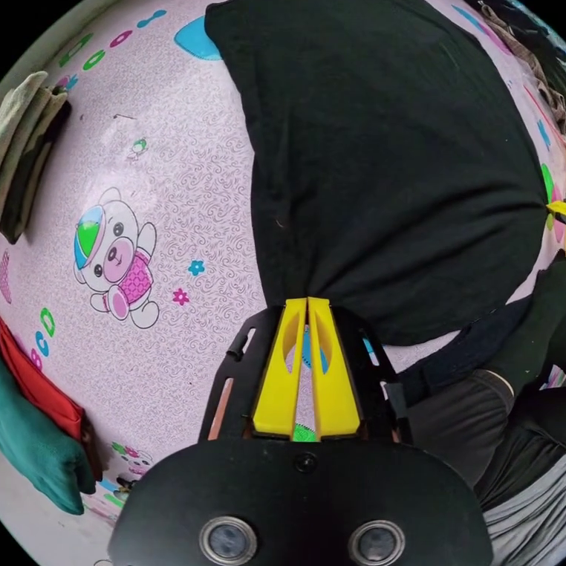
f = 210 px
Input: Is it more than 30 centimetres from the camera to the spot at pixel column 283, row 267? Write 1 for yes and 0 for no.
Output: 0
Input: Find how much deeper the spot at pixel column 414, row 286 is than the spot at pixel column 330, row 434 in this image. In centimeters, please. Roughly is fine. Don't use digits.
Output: Thirteen centimetres.
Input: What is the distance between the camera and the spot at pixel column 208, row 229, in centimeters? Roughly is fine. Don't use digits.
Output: Seventeen centimetres.
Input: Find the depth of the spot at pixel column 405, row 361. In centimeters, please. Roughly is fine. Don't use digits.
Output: Twenty-one centimetres.
